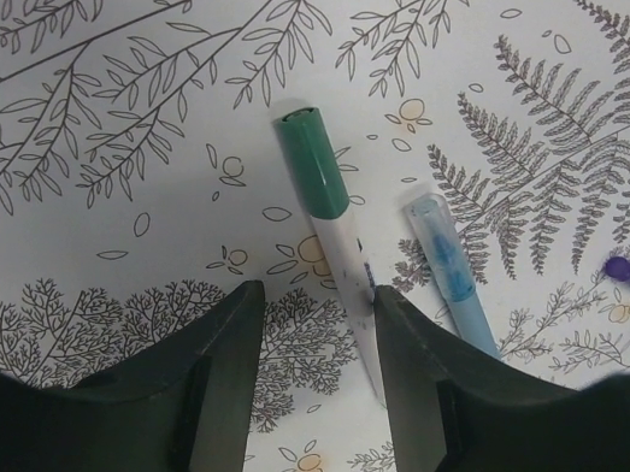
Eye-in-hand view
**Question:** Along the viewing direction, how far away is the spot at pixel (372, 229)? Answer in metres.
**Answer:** About 0.155 m.

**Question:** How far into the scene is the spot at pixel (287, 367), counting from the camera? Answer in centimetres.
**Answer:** Its depth is about 16.8 cm.

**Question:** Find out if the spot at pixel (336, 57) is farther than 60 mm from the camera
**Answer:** Yes

